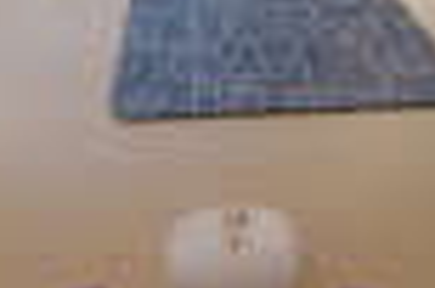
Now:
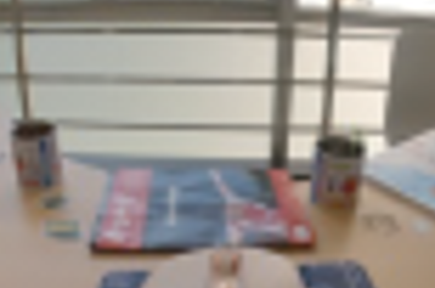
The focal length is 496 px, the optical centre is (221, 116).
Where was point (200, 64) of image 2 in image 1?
out of view
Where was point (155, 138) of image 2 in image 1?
out of view
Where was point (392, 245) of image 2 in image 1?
out of view
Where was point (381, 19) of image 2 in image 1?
out of view
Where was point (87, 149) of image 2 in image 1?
out of view
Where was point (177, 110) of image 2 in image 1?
out of view
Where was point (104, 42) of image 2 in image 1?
out of view
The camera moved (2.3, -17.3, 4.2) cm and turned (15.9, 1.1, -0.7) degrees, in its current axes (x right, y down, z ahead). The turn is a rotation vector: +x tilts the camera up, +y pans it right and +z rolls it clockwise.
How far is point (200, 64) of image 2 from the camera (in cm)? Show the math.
Match in image 1: out of view, so can't triangulate
Estimated depth ≈ 207.0 cm
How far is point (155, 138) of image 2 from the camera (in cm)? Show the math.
Match in image 1: out of view, so can't triangulate
Estimated depth ≈ 217.6 cm
